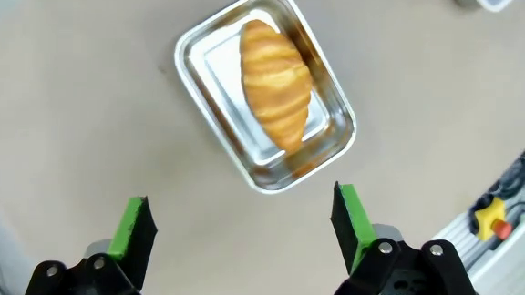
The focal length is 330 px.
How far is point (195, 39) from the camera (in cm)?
33.9
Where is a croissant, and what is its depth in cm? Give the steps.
Location: (276, 80)
Edges: (247, 24), (302, 135)
Apparent size = sqrt((302 - 247)^2 + (135 - 24)^2) = 124 px
Physical size: about 13.2 cm
Depth = focal length * physical size / apparent size = 330 * 13.2 / 124 = 35.1 cm
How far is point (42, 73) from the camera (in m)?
0.339
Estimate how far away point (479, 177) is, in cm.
42.8
